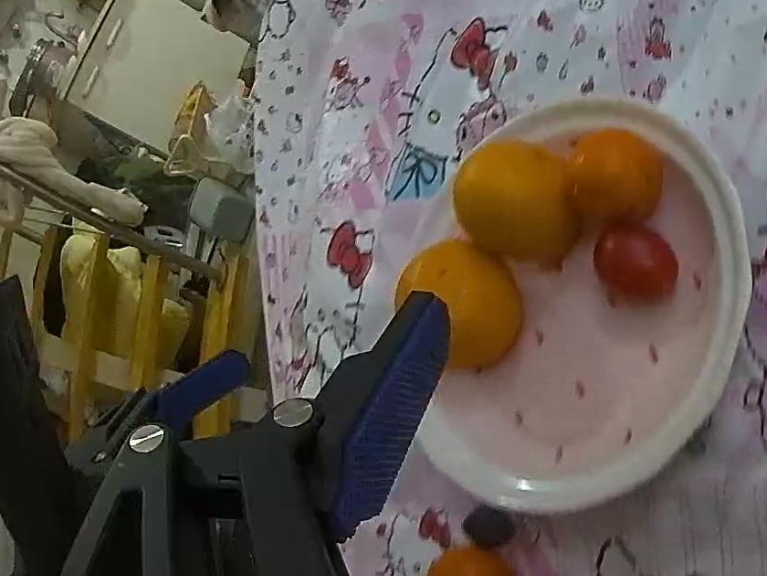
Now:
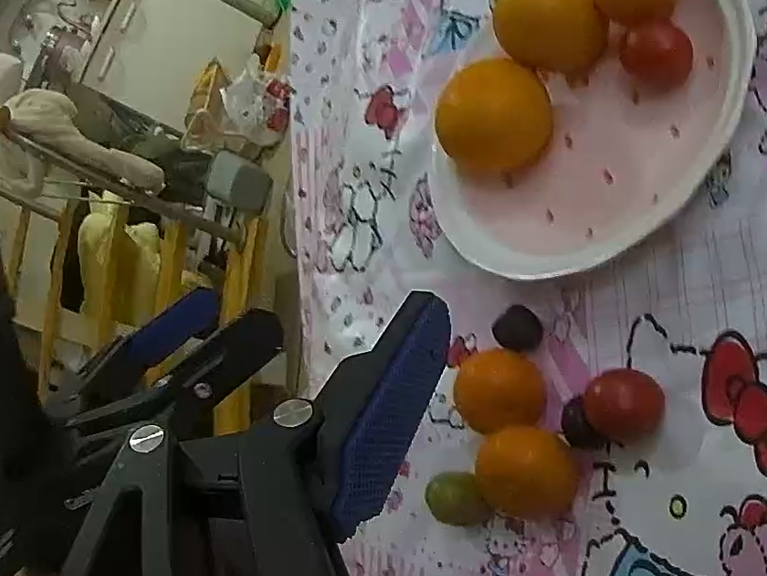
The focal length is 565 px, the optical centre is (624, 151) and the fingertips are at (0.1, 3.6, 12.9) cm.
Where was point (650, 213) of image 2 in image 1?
[622, 460]
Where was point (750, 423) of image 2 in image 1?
out of view
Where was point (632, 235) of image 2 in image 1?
[602, 486]
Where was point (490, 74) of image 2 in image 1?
[452, 261]
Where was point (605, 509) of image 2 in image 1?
out of view
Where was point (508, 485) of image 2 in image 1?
out of view
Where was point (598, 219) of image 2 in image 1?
[568, 437]
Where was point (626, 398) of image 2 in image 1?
out of view
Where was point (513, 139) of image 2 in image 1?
[478, 336]
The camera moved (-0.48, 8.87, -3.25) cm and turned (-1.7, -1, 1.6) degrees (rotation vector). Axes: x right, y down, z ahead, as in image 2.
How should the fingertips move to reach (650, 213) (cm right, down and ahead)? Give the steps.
In image 1: (622, 460)
Lens distortion: too large to triangulate
Depth by eye ≈ 23.2 cm
Right of the camera = (x - centre x) · depth / focal length = (650 - 624) · 23.2 / 565 = 1.1 cm
Down from the camera = (y - centre y) · depth / focal length = (213 - 151) · 23.2 / 565 = 2.5 cm
From the fingertips = (right, down, depth) - fingertips = (1.1, 2.5, 23.2) - (0.1, 3.6, 12.9) = (1.0, -1.1, 10.3) cm
Would closing now pinch that exact spot? no
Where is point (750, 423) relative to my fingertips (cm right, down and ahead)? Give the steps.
In image 1: out of view, so can't triangulate
Depth by eye ≈ 18.8 cm
Right of the camera ≈ 4.6 cm
Down from the camera ≈ 10.1 cm
From the fingertips = (right, down, depth) - fingertips = (4.6, 10.1, 18.8) - (0.1, 3.6, 12.9) = (4.5, 6.5, 5.9) cm
Would closing now pinch that exact spot? no
